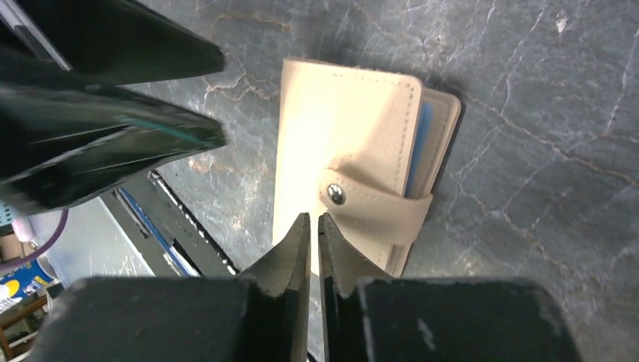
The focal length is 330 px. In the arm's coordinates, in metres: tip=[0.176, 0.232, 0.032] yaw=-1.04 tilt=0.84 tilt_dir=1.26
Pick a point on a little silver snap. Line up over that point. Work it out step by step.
Little silver snap: at (336, 192)
Where the gripper would land: (346, 201)
Gap right in the image: about 0.011 m (measured in the arm's xy plane; from this camera angle, the point appears left of the landing spot)
Gap up in the image: about 0.015 m
Image right, in the arm's axes = (cos(yaw), sin(yaw)) = (cos(-1.04), sin(-1.04)) = (0.506, -0.862)
Image up, in the arm's axes = (-sin(yaw), cos(yaw)) = (0.862, 0.506)
Move = gap right * image right + gap up * image up = 0.011 * (0.506, -0.862) + 0.015 * (0.862, 0.506) = (0.018, -0.002) m
New position = tip + move = (0.176, 0.232) + (0.018, -0.002) = (0.194, 0.230) m
Distance to move = sqrt(0.018^2 + (-0.002)^2) = 0.018 m
Lined up before the move (within 0.02 m)? 0.018 < 0.02, so yes
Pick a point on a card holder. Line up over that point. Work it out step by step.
Card holder: at (349, 107)
Where the gripper would land: (346, 201)
Gap right in the image: about 0.013 m
Gap up in the image: about 0.050 m
Image right, in the arm's axes = (cos(yaw), sin(yaw)) = (cos(-1.04), sin(-1.04)) = (0.506, -0.862)
Image up, in the arm's axes = (-sin(yaw), cos(yaw)) = (0.862, 0.506)
Move = gap right * image right + gap up * image up = 0.013 * (0.506, -0.862) + 0.050 * (0.862, 0.506) = (0.050, 0.014) m
New position = tip + move = (0.176, 0.232) + (0.050, 0.014) = (0.226, 0.246) m
Distance to move = sqrt(0.050^2 + 0.014^2) = 0.052 m
Lined up before the move (within 0.02 m)? 0.052 >= 0.02, so no
